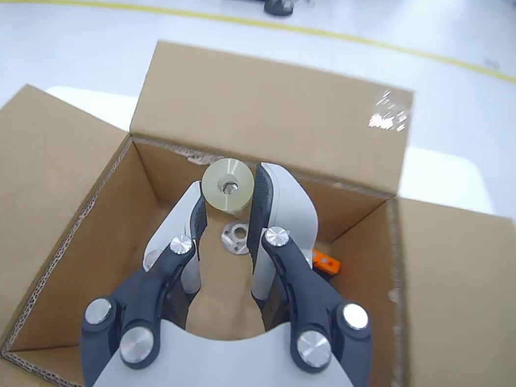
**What's the depth of the pale round disc in this frame?**
Roughly 4.8 inches.

**The pale round disc — how wide is it in reality?**
The pale round disc: about 1.1 inches.

**Find the depth of the metal flange.**
14.3 inches.

